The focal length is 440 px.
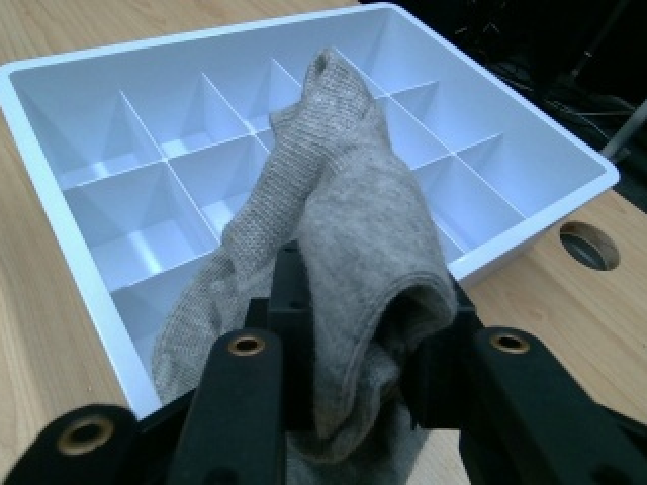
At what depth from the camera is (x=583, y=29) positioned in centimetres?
128.8

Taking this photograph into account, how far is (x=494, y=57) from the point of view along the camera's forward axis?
5.645 ft

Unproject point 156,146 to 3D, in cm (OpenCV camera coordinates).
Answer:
(-9.9, -5.7, 25.8)

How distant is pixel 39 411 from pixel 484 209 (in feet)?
0.932

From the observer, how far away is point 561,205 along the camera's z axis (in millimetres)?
252

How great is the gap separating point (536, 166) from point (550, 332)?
11.7cm

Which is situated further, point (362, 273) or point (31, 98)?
point (31, 98)

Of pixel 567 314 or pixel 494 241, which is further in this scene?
pixel 567 314

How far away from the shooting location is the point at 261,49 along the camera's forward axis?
32.6 centimetres

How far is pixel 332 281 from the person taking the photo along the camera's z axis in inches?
2.92

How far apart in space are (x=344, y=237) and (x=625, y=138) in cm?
167.8

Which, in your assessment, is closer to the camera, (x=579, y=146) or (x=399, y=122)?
(x=579, y=146)

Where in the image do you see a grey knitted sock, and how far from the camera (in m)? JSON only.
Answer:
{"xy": [344, 233], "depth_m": 0.076}

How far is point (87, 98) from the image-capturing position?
27.6 cm

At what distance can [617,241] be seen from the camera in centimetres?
36.4

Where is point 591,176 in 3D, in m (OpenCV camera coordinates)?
(0.175, -0.043, 0.289)

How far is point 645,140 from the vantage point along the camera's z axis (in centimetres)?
170.9

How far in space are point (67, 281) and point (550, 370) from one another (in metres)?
0.269
